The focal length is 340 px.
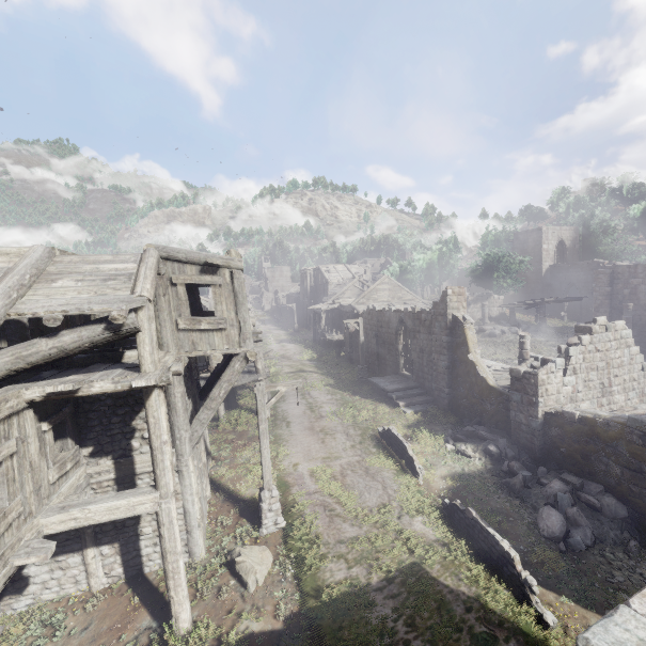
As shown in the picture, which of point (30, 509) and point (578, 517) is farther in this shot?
point (578, 517)

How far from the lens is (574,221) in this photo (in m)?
43.5

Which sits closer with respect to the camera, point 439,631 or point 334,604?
point 439,631

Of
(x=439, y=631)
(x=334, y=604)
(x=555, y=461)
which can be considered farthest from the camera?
(x=555, y=461)

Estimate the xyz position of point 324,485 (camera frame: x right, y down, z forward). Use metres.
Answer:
(0.05, 6.09, 12.75)

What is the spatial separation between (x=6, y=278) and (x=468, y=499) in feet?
47.8

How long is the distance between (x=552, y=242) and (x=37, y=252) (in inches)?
1874

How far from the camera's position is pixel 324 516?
11.3m

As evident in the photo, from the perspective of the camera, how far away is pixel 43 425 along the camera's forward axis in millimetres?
7617

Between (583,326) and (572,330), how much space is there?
2302 cm

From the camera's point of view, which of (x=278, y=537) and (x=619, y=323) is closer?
(x=278, y=537)

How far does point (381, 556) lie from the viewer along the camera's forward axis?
972 centimetres

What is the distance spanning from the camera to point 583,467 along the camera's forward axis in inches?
472

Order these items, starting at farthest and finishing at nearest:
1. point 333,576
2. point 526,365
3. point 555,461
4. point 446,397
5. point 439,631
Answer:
point 446,397 > point 526,365 > point 555,461 > point 333,576 > point 439,631

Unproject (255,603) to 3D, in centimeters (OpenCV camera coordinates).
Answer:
(-173, 726, 882)

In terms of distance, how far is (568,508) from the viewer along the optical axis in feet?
34.9

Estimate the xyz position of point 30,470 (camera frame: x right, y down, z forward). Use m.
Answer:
(-5.99, 3.03, 7.11)

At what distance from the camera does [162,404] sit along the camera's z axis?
7841mm

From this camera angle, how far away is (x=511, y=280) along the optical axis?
37.1 m

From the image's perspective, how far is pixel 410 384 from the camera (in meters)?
21.6

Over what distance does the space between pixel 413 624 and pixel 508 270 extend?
36717mm

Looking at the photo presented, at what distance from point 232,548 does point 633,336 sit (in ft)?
108

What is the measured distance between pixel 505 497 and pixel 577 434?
11.2 feet
